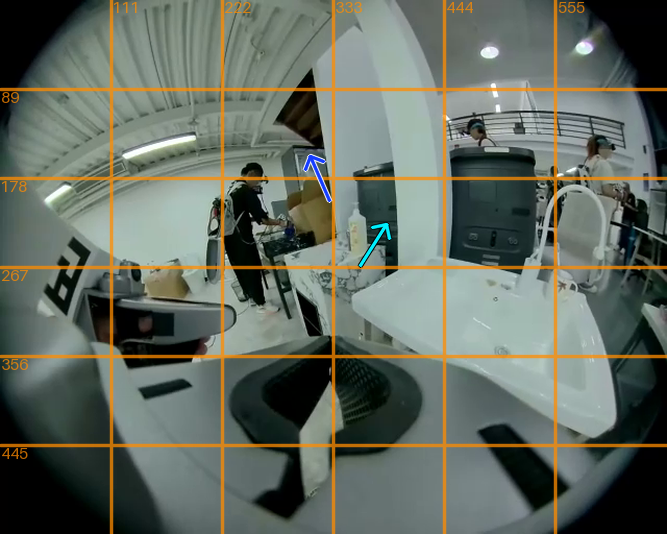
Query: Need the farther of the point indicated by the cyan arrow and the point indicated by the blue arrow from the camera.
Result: The more distant is the point indicated by the blue arrow.
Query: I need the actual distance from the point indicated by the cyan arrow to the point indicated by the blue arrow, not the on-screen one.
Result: Roughly 166.1 cm.
